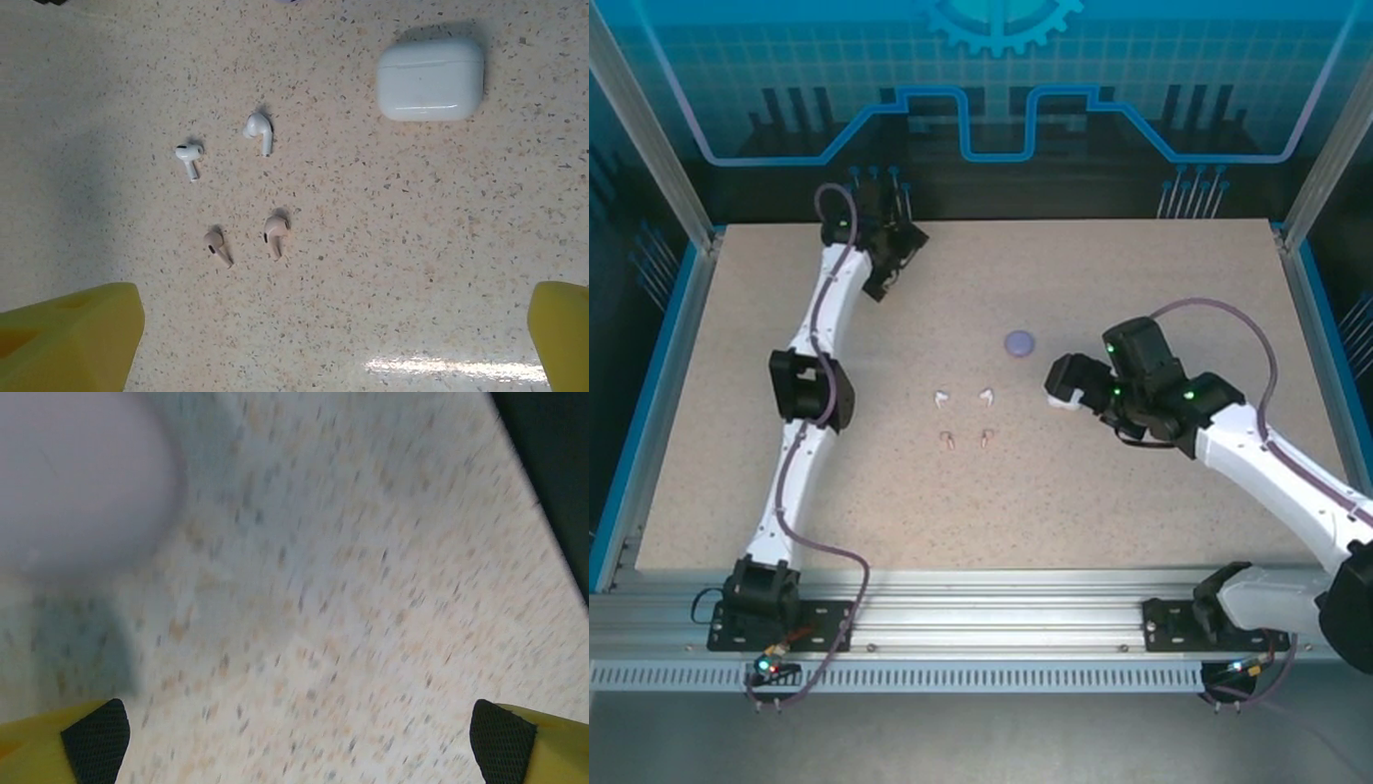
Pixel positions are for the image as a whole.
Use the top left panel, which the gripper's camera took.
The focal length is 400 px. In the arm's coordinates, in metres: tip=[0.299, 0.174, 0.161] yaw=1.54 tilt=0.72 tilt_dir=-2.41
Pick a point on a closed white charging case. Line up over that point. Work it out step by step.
Closed white charging case: pixel (430, 80)
Going straight down, the gripper lands at: (475, 223)
Offset right in the image ~ -0.015 m
Offset up in the image ~ 0.078 m
Image right, in the arm's axes = (cos(yaw), sin(yaw)) = (cos(1.54), sin(1.54)) = (0.031, 1.000)
Image up, in the arm's axes = (-sin(yaw), cos(yaw)) = (-1.000, 0.031)
Move = offset right * image right + offset up * image up = -0.015 * (0.031, 1.000) + 0.078 * (-1.000, 0.031) = (-0.078, -0.013) m
Target = tip + move = (0.299, 0.174) + (-0.078, -0.013) = (0.221, 0.161) m
Distance to move = sqrt((-0.078)**2 + (-0.013)**2) = 0.079 m
Already lined up (within 0.02 m)? 0.079 >= 0.02, so no
